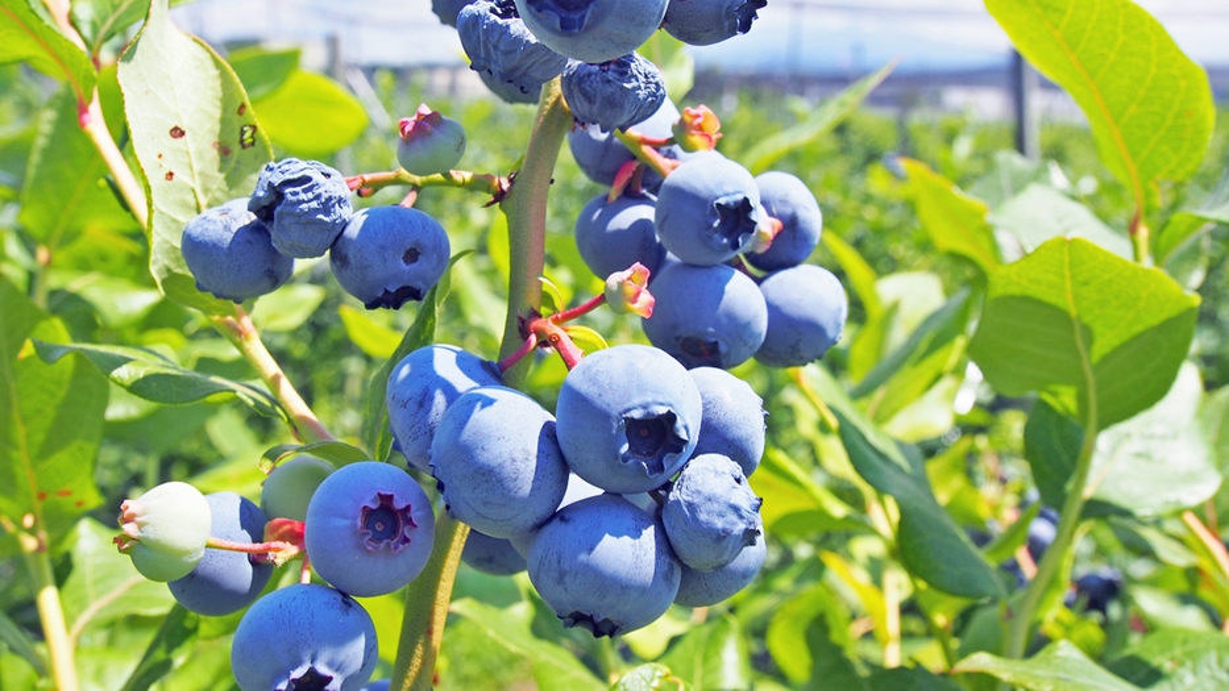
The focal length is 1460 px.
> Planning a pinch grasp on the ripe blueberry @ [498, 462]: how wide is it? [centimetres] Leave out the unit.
1.5
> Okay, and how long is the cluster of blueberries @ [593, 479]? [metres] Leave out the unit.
0.039
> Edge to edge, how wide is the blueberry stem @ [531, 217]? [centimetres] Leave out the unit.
0.5
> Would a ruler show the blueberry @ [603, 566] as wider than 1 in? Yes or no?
No.
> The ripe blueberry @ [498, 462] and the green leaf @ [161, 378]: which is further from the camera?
green leaf
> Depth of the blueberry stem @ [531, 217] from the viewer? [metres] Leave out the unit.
0.163
